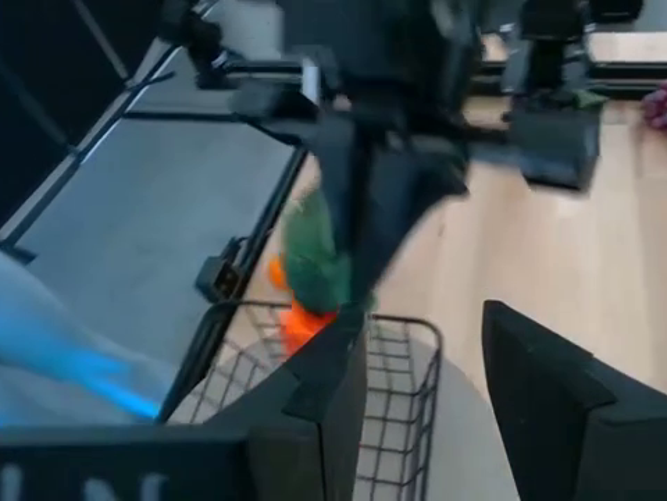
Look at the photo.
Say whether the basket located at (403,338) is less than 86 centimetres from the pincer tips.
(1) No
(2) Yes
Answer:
(2)
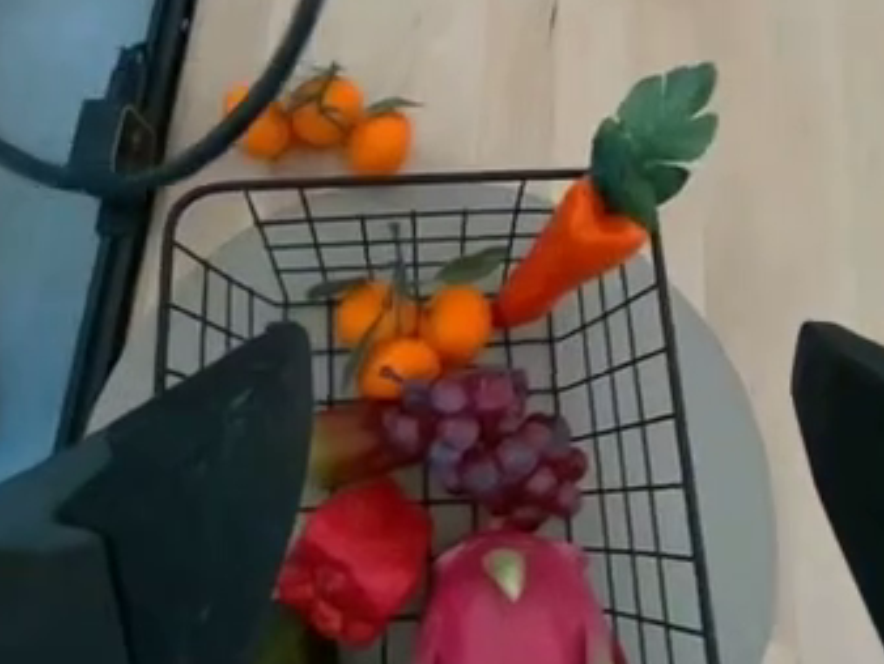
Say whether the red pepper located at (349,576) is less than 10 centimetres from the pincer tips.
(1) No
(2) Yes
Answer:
(1)
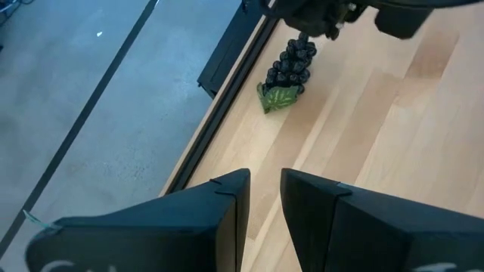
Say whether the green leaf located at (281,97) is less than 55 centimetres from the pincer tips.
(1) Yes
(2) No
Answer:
(1)
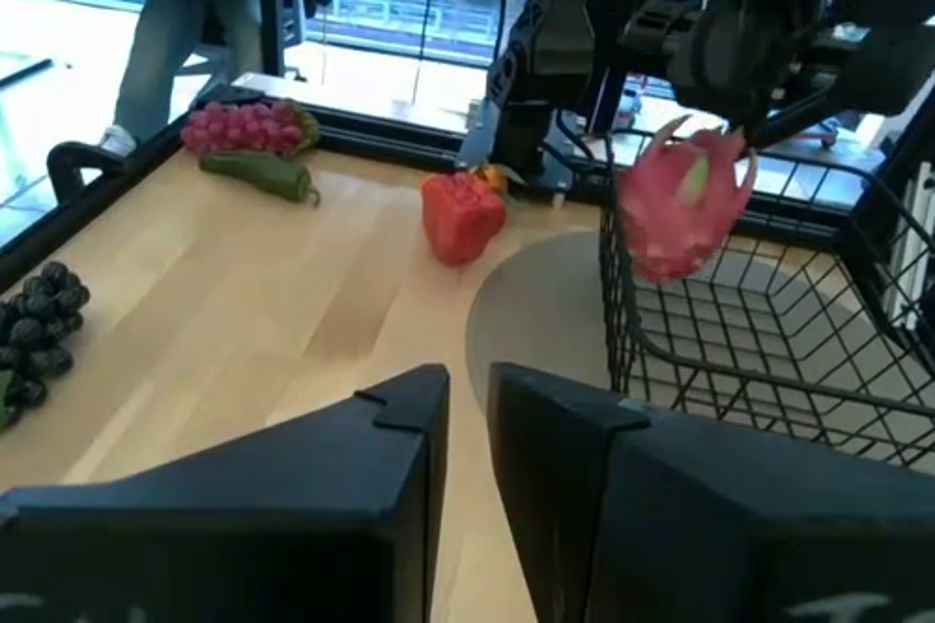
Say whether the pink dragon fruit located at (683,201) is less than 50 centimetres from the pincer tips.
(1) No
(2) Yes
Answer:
(2)
